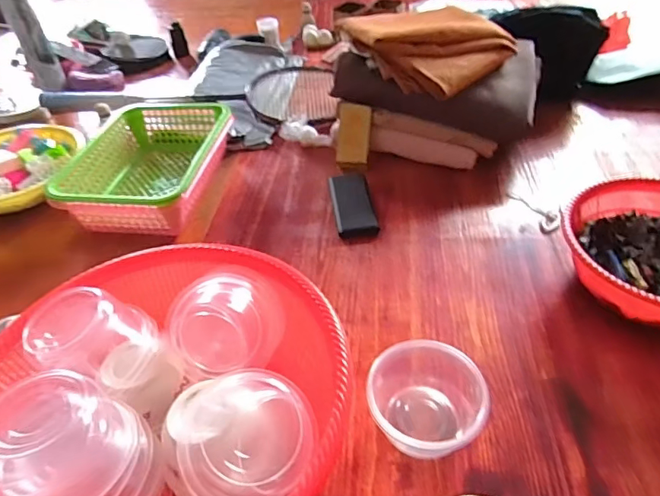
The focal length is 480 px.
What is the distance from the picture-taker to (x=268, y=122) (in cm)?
97.7

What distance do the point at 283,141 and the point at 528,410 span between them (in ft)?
2.111

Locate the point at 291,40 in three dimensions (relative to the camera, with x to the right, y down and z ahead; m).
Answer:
(-0.103, -0.557, 1.302)

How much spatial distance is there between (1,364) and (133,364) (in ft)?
0.389

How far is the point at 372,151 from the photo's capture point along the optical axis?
0.865 meters

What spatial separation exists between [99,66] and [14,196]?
58.1 centimetres

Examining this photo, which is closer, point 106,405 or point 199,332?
point 106,405

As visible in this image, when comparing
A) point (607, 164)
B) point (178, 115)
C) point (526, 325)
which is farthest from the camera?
point (178, 115)

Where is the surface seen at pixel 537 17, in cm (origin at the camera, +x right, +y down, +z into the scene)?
(38.9, -43.0, 90.6)

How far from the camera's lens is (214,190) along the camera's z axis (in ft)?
2.733

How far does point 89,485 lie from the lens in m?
0.375

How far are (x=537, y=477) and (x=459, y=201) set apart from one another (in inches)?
17.00

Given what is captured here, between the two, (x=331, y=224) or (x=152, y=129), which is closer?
(x=331, y=224)

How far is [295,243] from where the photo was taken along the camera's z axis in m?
0.731

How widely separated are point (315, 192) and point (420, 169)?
0.617ft

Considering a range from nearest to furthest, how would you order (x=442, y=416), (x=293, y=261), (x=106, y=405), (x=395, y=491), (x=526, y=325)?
1. (x=106, y=405)
2. (x=395, y=491)
3. (x=442, y=416)
4. (x=526, y=325)
5. (x=293, y=261)

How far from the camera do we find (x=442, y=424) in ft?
1.656

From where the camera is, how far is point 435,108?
2.672 ft

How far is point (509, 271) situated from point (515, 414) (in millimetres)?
212

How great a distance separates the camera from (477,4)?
1.315 m

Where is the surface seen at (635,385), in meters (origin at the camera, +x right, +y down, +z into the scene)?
(0.332, 0.149, 0.527)

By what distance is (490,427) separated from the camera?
50.7 centimetres
